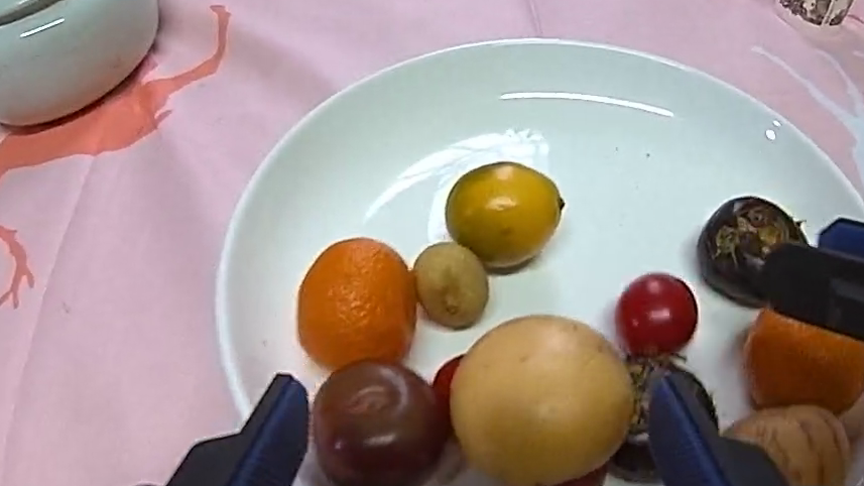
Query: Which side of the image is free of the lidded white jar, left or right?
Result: right
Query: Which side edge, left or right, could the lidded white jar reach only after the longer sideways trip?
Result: right
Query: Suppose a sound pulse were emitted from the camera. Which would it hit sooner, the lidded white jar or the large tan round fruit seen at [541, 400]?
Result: the large tan round fruit
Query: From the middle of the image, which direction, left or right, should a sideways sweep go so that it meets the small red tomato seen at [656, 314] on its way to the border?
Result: right
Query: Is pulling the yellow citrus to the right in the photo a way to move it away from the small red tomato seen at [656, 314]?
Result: no
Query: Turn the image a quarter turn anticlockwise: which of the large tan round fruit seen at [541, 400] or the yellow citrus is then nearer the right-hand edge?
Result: the large tan round fruit
